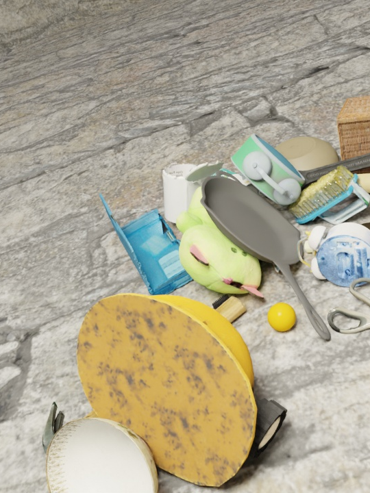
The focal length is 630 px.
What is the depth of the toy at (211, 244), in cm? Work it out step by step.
Endpoints: (189, 205), (263, 298)
Physical size ≈ 18.7 cm
Size in the image = √((263 − 189)² + (298 − 205)²) = 119 px
Depth = focal length × physical size / size in the image = 630 × 18.7 / 119 = 99.0 cm
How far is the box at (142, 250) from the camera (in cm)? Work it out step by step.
Endpoints: (100, 194), (157, 294)
Physical size ≈ 19.8 cm
Size in the image = √((157 − 100)² + (294 − 194)²) = 115 px
Depth = focal length × physical size / size in the image = 630 × 19.8 / 115 = 108.5 cm
